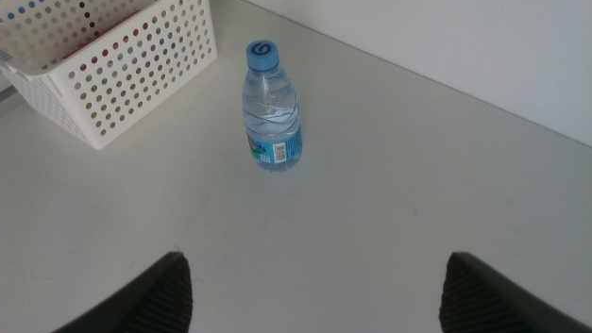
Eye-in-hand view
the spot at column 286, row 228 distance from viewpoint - 0.486 meters
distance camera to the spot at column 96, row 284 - 0.454 meters
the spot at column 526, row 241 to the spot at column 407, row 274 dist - 0.135 meters
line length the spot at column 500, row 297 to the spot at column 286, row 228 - 0.403 meters
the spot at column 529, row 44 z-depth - 0.497 meters
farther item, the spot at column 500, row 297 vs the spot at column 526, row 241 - The spot at column 526, row 241
